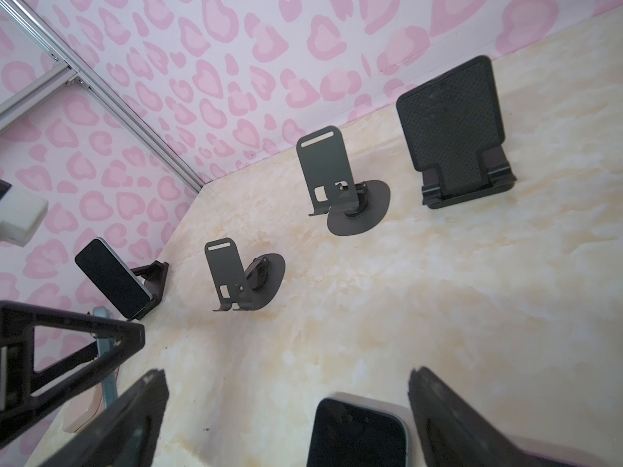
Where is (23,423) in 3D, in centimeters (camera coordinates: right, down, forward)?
(-14.2, 8.8, 11.4)

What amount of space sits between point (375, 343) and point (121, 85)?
30.83 inches

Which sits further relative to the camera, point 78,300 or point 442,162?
point 78,300

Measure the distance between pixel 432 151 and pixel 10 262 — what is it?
2.556ft

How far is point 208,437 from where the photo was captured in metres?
0.256

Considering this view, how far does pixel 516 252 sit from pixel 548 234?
23mm

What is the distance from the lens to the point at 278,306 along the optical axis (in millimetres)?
313

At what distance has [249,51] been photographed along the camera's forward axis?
47.0cm

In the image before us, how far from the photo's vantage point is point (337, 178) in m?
0.283

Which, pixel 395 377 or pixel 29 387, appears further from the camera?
pixel 395 377

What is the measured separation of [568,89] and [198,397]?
1.600 feet

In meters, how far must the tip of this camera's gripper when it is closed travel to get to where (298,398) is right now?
0.166

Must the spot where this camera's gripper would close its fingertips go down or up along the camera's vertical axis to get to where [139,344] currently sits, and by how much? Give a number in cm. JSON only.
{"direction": "down", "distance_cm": 2.2}

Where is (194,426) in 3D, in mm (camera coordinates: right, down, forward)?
(-129, 198, 273)

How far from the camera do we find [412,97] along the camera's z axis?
234mm

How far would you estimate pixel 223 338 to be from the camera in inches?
12.96

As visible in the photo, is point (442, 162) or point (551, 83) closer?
point (442, 162)

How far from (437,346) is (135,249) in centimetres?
74.1

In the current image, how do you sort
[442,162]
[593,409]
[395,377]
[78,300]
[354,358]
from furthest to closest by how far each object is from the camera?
[78,300], [442,162], [354,358], [395,377], [593,409]

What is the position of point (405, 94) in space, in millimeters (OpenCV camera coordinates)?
(80, -112, 236)

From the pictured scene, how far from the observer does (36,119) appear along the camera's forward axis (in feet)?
1.731

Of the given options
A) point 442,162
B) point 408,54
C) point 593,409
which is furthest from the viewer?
point 408,54

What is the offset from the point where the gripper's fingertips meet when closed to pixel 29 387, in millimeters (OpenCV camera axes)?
(-134, 23, 26)

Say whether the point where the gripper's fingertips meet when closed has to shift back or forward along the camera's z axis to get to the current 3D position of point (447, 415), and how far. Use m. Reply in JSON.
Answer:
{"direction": "back", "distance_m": 0.017}

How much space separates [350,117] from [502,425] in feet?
1.542

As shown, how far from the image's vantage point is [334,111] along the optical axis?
1.679ft

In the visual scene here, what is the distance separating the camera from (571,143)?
0.801 ft
